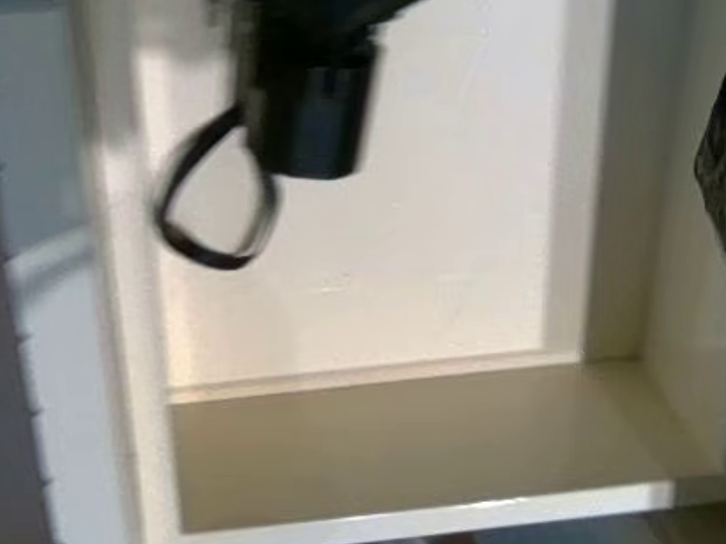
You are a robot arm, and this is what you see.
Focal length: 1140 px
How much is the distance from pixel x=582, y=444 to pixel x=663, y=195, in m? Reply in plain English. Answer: roughly 0.092 m
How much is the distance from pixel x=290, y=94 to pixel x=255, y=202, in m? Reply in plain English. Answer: roughly 0.063 m
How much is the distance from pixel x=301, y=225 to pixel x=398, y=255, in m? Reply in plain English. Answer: roughly 0.038 m
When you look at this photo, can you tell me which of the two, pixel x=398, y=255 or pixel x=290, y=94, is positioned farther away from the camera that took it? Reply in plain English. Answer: Pixel x=398, y=255, by depth.
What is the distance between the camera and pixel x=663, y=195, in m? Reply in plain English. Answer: That's 0.411 m.
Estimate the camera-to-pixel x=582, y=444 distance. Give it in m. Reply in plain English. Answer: Roughly 0.417 m.
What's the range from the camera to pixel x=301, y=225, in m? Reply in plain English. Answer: Looks like 0.390 m.
